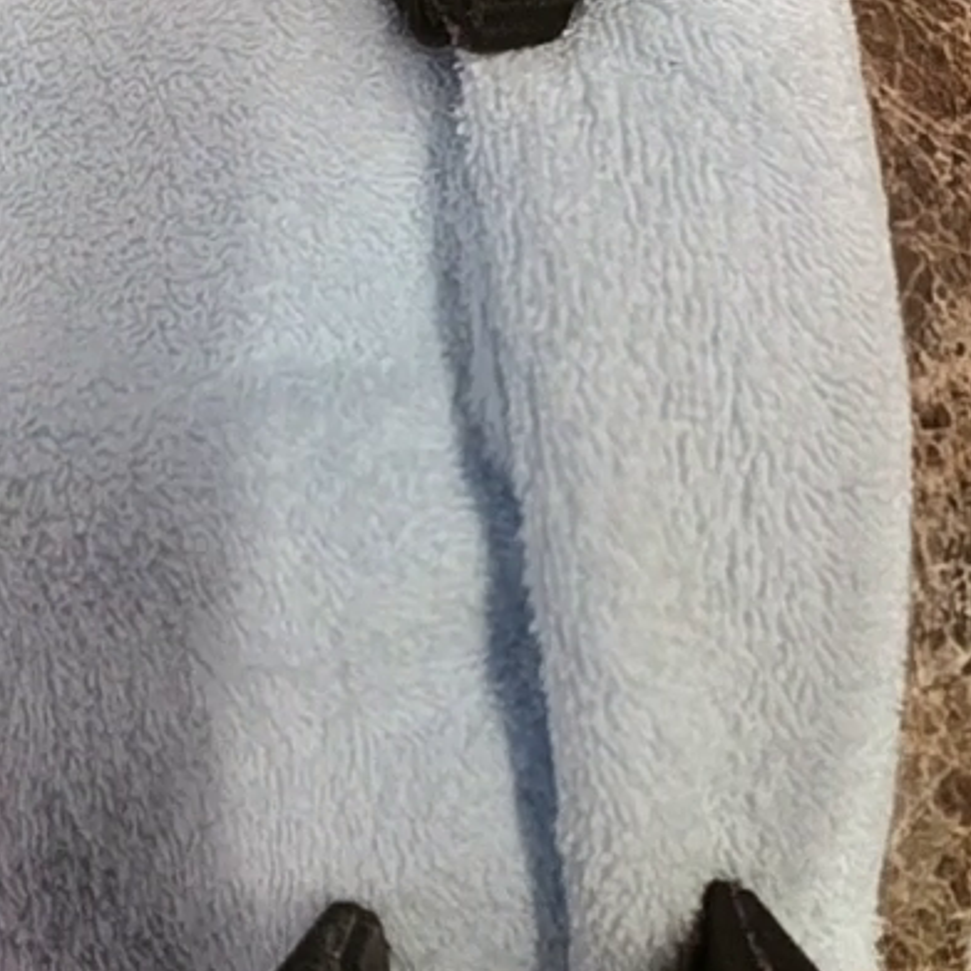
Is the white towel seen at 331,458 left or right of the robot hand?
left
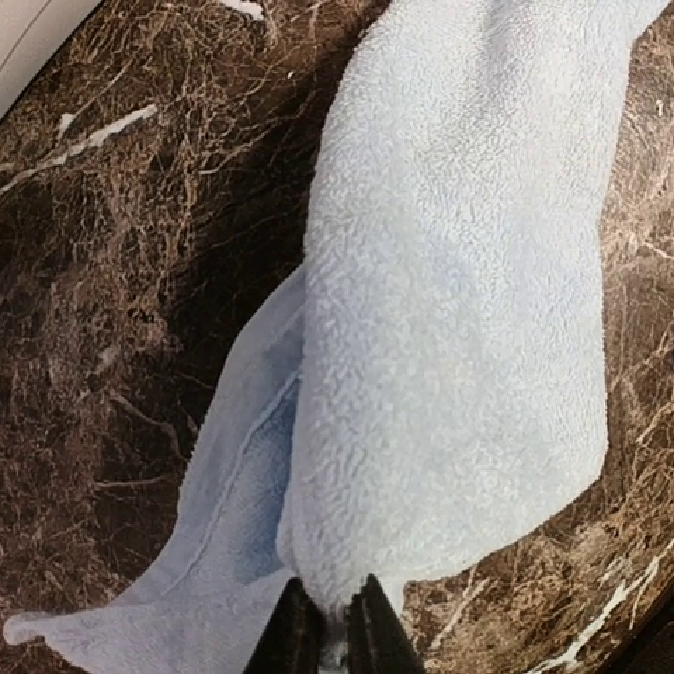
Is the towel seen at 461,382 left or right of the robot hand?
right
